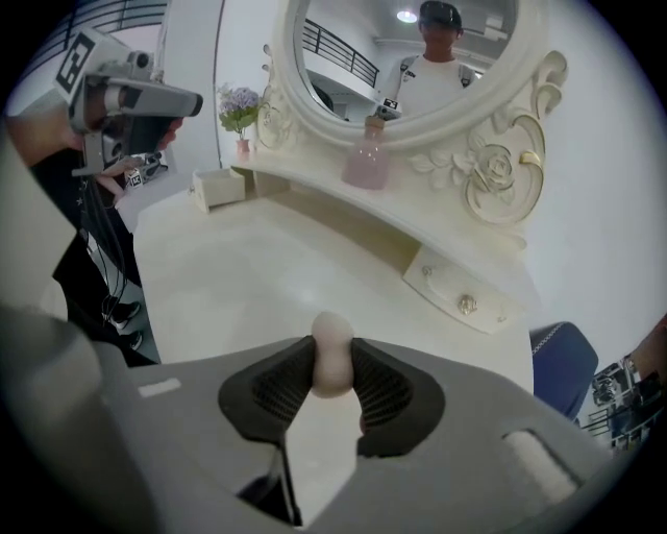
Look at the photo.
Question: Range to the point at <212, 154>?
Answer: 25 inches

Question: Work out how far the point at <419, 210> is from the camera's viewpoint.
Answer: 8 inches

Question: What's the depth of the point at <325, 247> in this frame?
Answer: 10 inches

Question: Find the distance between the point at <443, 168> and the point at <231, 280>.
Answer: 14 inches

Question: Quick one: depth of the point at <443, 168>?
Answer: 8 inches

Question: Could you estimate how far the point at <231, 280> is from the camera?
Answer: 8 inches

Question: Depth estimate for the point at <450, 159>, please.
Answer: 7 inches

